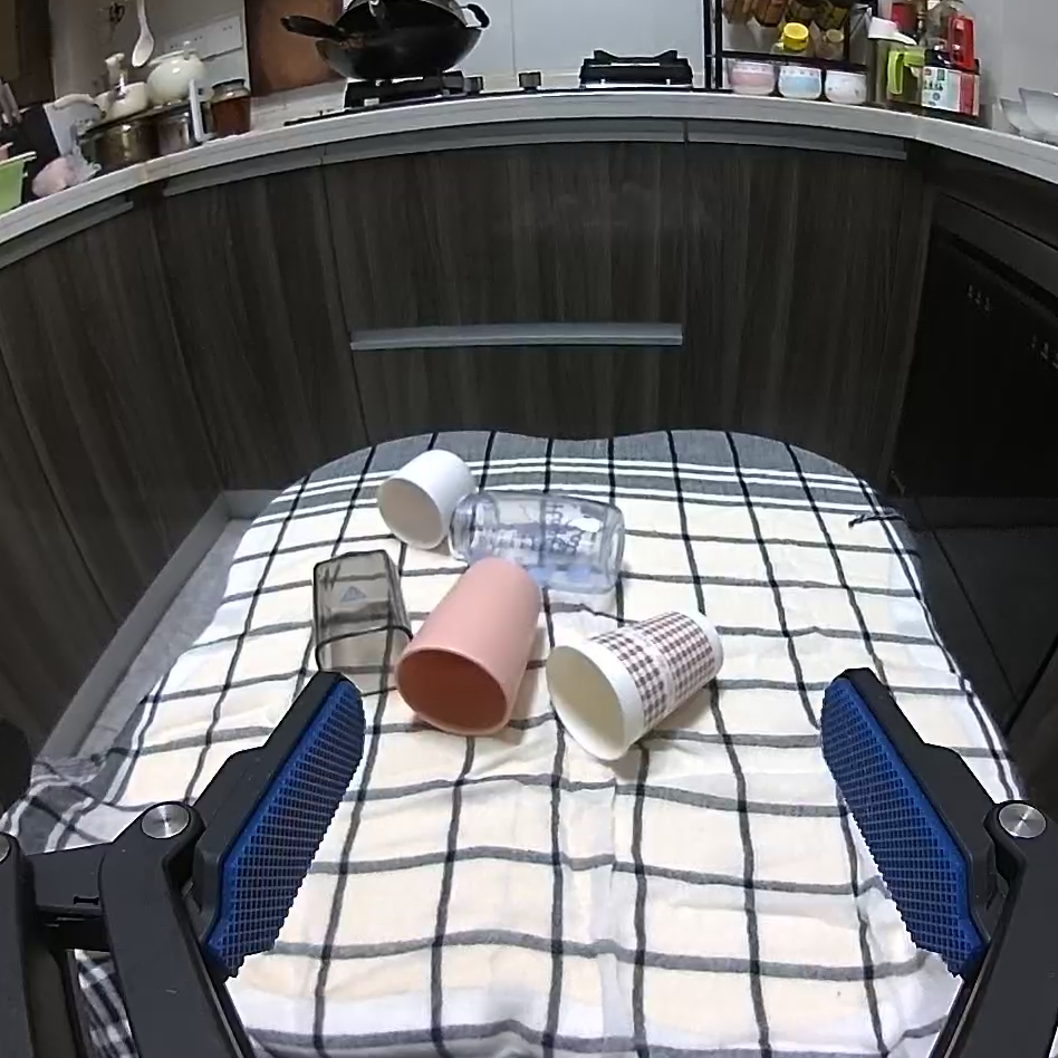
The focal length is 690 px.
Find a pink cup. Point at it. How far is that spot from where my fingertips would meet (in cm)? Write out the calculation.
Where the fingertips would meet: at (596, 687), depth ≈ 12.9 cm
Pink cup: at (460, 673), depth ≈ 40.9 cm
Forward = object depth - fingertip depth = 40.9 - 12.9 = 28.0 cm
Right of the fingertips ≈ -8.1 cm
Down from the fingertips ≈ 7.2 cm
Straight-line distance = sqrt(forward^2 + right^2 + down^2) = sqrt(28.0^2 + (-8.1)^2 + 7.2^2) = 30.0 cm
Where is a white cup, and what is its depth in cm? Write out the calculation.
Pixel: (416, 501)
Opposite edges: (398, 537), (449, 452)
Apparent span = sqrt((449 - 398)^2 + (537 - 452)^2) = 99 px
Real span ≈ 8.3 cm
Depth = focal length * real span / apparent span = 690 * 8.3 / 99 = 57.8 cm
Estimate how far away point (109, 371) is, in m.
0.984
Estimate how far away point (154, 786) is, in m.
0.356
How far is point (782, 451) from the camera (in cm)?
68.5
